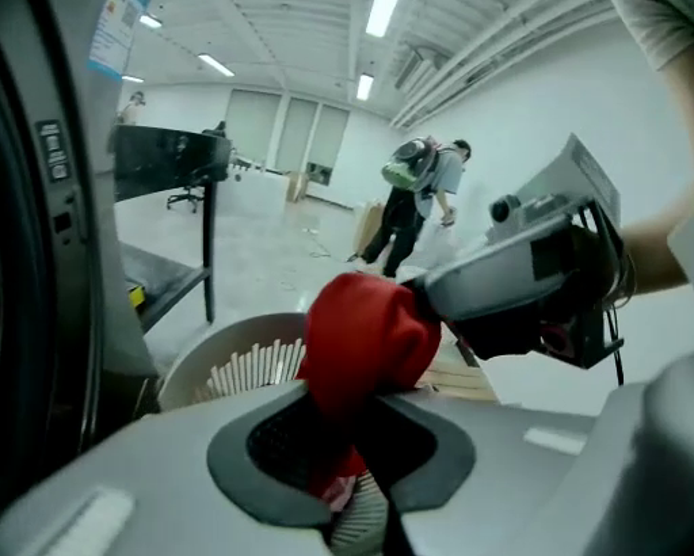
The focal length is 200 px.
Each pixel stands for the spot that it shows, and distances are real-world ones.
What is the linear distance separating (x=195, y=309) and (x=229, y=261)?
64.3cm

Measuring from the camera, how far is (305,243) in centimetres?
229.6

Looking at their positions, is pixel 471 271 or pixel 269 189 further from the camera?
pixel 269 189

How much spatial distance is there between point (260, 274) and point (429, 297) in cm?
154.7

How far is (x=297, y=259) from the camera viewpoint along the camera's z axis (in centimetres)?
188.4

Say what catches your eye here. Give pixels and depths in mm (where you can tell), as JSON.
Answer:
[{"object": "red garment", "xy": [369, 335]}, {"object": "black desk", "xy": [172, 159], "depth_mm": 354}]

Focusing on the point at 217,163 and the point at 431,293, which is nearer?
the point at 431,293

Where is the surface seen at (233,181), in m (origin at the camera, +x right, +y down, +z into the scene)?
(-1.527, -1.327, 2.407)

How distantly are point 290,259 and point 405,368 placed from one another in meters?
1.847

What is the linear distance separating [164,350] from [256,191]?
2449 mm

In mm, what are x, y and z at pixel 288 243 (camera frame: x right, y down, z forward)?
(-633, -374, 2130)

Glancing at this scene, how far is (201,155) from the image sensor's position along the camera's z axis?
450 mm

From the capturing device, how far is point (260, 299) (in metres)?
1.237

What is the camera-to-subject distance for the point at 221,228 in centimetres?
193.8

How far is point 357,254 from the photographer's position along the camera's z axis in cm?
246.2

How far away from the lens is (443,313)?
9.1cm

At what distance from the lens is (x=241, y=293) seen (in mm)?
1218

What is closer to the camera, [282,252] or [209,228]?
[209,228]
